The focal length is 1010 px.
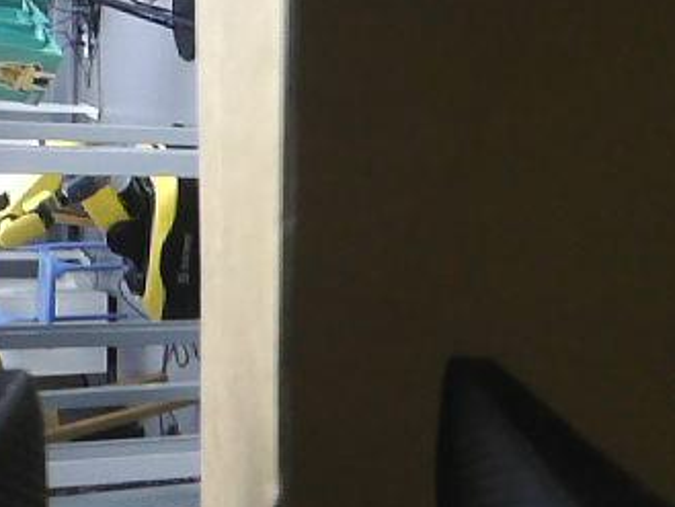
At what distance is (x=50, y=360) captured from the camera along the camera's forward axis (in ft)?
13.401

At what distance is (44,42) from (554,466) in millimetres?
3854

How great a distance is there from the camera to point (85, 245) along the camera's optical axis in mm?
4810

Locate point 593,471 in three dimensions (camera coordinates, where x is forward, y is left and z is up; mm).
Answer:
(94, -22, -19)

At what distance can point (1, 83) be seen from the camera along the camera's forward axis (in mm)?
3740

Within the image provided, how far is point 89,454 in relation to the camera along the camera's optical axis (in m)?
2.071

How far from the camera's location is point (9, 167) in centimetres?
187.0

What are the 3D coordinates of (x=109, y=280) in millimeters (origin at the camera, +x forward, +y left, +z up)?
(4981, 1129, -136)

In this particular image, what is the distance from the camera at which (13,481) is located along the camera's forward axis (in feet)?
0.339

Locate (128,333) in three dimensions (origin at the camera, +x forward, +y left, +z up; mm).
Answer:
(3316, 687, -265)

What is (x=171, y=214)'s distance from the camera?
3550mm

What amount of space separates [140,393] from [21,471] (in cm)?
323.3

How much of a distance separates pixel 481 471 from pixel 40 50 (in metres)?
3.811

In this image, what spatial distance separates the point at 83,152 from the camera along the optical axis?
1.922 meters

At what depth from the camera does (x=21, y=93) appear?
12.387 feet
